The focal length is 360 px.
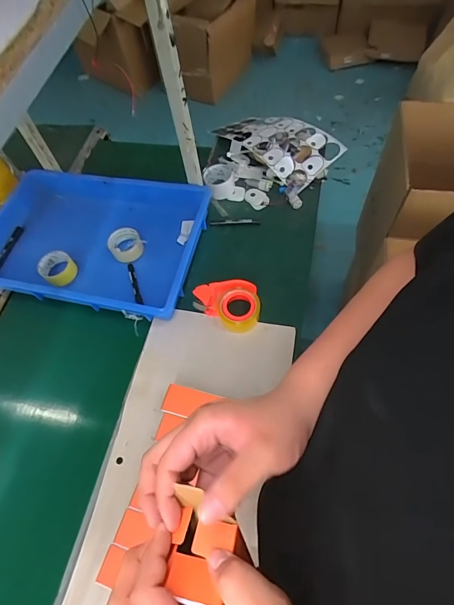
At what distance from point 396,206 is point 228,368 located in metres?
0.84

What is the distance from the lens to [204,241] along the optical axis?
0.99 m

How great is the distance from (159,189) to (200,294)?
1.171ft

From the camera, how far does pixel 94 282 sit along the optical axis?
2.954 feet

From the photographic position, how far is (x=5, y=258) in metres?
1.01

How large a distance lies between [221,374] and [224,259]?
35.3cm

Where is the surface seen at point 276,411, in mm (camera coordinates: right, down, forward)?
(38, 85, 284)

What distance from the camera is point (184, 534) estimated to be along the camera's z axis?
0.27 m

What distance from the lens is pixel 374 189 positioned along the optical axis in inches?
45.97

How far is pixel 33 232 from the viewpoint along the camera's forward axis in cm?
106.6

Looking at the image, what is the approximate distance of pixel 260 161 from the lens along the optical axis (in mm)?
1054

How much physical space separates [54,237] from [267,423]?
1.02 metres

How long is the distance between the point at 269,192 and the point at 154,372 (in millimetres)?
589

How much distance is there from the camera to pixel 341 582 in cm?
25.0

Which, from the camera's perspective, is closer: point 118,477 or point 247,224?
point 118,477

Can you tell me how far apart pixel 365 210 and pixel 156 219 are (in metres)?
0.70

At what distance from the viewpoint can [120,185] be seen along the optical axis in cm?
101.3

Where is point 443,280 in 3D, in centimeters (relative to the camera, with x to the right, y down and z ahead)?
(19.0, -1.9, 31.8)

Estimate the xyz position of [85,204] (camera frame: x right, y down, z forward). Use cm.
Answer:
(-41.2, -28.7, 105.9)

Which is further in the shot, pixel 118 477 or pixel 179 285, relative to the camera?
pixel 179 285

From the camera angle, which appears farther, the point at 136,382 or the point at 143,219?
the point at 143,219

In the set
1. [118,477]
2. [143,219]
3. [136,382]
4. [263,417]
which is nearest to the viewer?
[263,417]

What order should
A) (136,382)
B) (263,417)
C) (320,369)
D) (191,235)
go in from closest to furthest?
(263,417)
(320,369)
(136,382)
(191,235)
